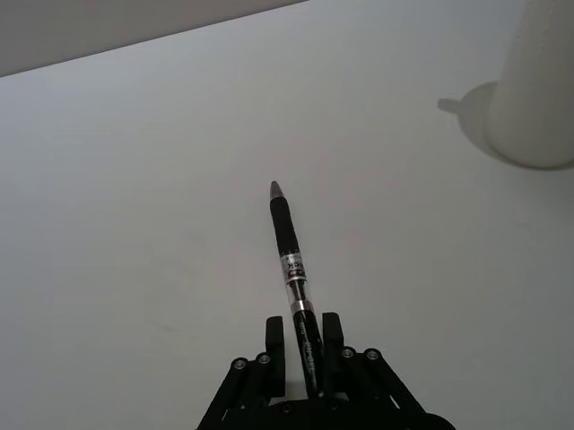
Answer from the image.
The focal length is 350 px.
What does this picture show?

It shows a black gripper with its fingers on either side of a pen on a white surface, with a white object standing off to the upper right.

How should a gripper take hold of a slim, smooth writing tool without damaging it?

Grip the barrel gently, across its width

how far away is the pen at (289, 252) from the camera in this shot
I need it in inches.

7.8in

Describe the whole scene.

A black and silver pen lies on a plain white surface, with its back end between the two black fingers of a gripper. A white, rounded object stands at the upper right and casts a shadow. A greyish strip is visible beyond the surface's edge at the top left.

